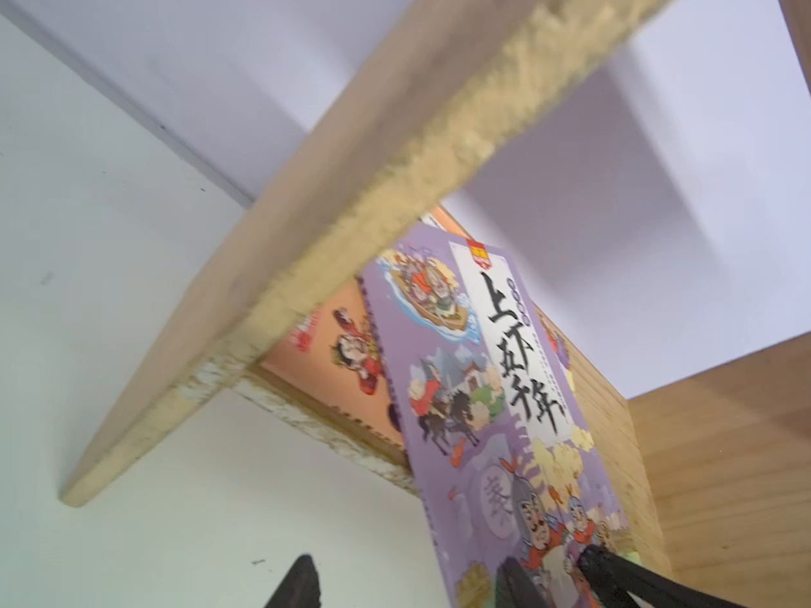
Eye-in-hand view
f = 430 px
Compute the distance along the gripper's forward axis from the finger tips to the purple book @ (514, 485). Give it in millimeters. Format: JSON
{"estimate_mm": 93}
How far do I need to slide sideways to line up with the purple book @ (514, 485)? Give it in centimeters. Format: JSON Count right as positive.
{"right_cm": 5.1}
